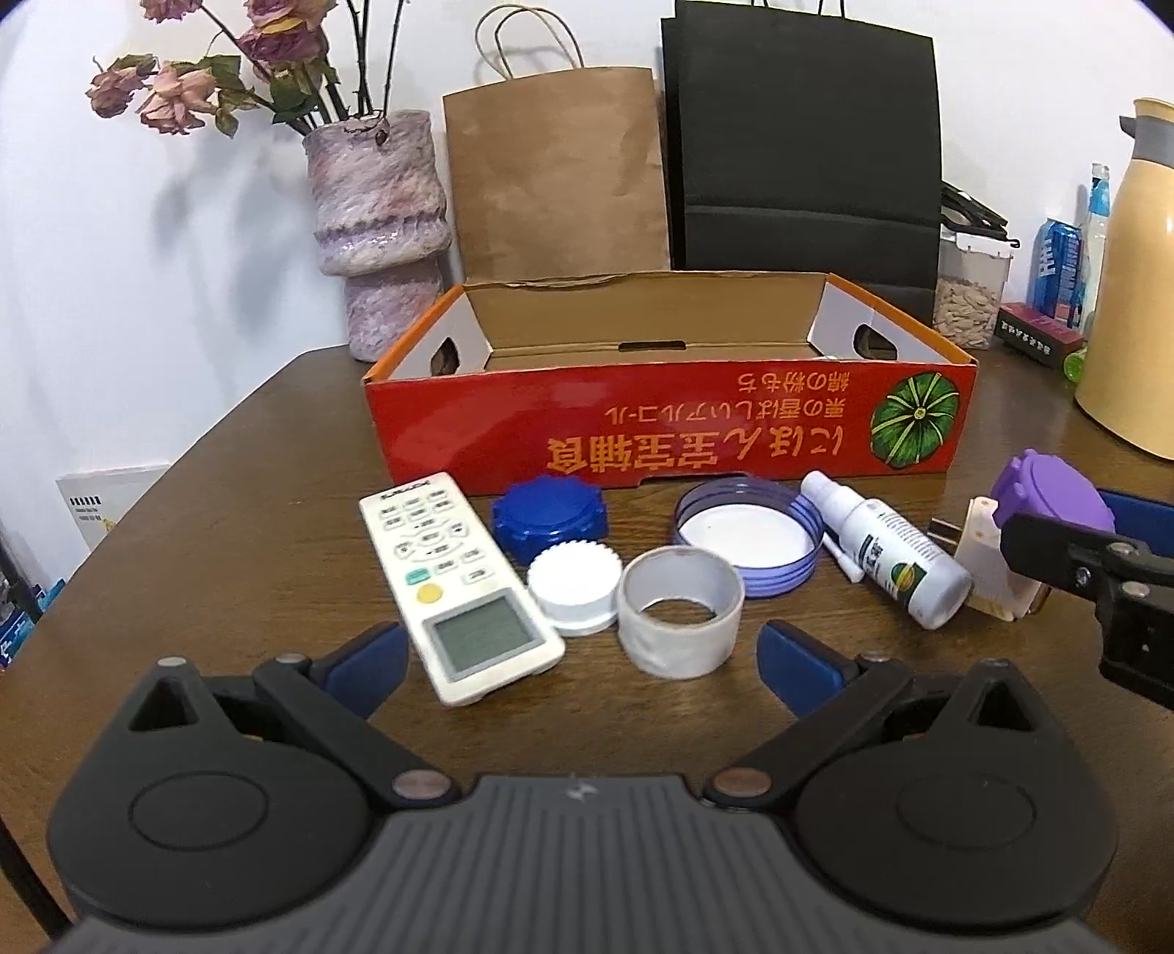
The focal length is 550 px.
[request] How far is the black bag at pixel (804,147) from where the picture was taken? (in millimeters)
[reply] I'd say 381 millimeters.
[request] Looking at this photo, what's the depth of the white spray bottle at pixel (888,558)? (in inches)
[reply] Roughly 7.7 inches.
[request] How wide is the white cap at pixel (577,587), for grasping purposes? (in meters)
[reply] My estimate is 0.033 meters.
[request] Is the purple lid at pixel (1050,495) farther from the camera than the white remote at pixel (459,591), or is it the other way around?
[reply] It's the white remote.
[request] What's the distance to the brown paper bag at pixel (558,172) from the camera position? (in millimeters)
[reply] The brown paper bag at pixel (558,172) sits about 446 millimeters away.
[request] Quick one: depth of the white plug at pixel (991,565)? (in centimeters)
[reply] It's 17.8 centimeters away.
